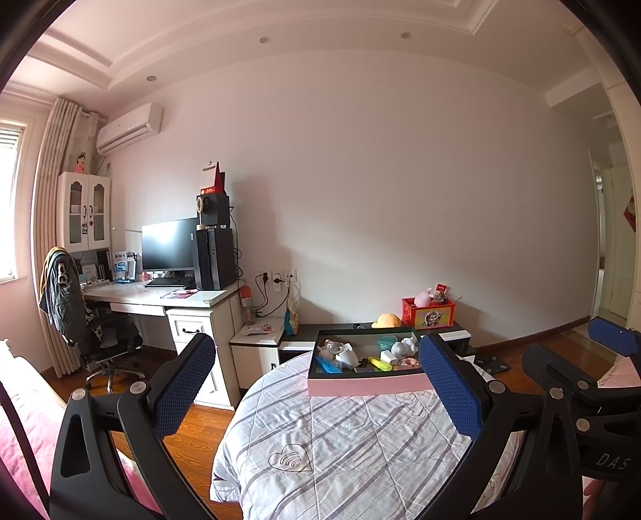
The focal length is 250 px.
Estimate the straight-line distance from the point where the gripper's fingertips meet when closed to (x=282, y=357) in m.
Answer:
1.313

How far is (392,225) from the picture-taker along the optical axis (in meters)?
1.565

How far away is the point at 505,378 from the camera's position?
120.5 centimetres

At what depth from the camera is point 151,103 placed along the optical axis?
1409 millimetres

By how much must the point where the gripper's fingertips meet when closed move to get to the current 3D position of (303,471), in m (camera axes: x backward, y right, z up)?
(-0.126, -0.017, -0.260)

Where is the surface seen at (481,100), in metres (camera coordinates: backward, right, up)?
(-1.407, 1.429, 1.407)

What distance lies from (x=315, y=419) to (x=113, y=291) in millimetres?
1762

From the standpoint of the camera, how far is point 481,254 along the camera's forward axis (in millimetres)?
1536

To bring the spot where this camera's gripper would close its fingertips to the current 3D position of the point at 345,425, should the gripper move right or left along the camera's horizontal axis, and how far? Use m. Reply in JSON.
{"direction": "right", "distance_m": 0.052}

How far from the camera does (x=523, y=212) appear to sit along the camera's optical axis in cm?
147.3

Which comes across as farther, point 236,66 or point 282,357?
point 236,66

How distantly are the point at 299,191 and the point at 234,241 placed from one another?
555mm

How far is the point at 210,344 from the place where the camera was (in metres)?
0.099

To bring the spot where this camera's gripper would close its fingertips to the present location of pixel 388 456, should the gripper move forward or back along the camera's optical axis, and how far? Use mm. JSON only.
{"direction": "forward", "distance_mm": 144}

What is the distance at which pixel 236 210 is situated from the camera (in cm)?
161.7

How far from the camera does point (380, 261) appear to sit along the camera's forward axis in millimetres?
1592

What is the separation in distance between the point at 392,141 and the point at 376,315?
4.000 ft

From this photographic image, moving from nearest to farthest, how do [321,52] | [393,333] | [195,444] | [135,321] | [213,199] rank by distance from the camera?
1. [393,333]
2. [195,444]
3. [213,199]
4. [321,52]
5. [135,321]

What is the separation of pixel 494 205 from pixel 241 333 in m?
2.024

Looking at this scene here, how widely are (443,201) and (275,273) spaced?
4.157ft

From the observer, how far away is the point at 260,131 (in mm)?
1555

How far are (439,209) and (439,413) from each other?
1491mm

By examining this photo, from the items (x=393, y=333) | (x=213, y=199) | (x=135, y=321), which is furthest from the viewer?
(x=135, y=321)

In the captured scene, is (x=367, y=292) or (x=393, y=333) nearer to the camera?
(x=393, y=333)

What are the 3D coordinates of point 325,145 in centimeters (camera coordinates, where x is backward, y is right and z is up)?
(-154.2, 7.1, 80.5)

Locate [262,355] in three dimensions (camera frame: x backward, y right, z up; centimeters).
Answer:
(-131.1, -30.2, -51.8)
